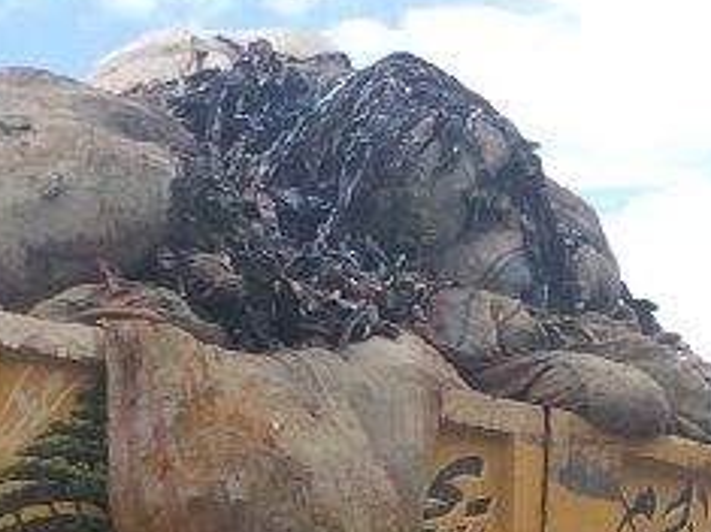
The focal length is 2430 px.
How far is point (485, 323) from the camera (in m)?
5.055
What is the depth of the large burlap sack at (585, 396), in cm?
459.8
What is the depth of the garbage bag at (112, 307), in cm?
427.3
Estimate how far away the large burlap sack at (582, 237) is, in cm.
587.5
